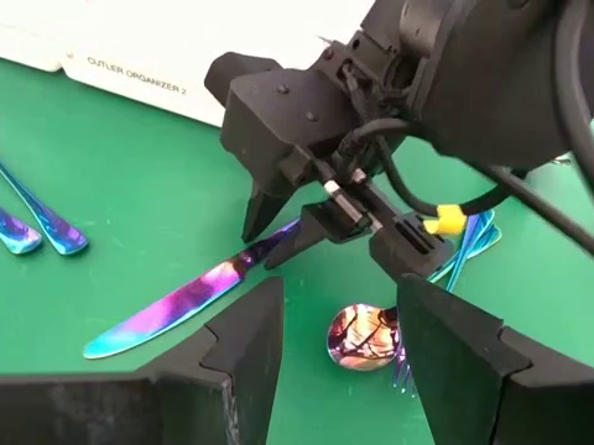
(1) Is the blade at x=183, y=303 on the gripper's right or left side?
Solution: left
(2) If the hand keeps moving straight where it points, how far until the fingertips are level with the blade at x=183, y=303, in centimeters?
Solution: 13.5 centimeters or so.
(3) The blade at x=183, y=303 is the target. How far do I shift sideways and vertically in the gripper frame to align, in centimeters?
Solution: Move 9.2 centimeters to the left and 8.3 centimeters down.
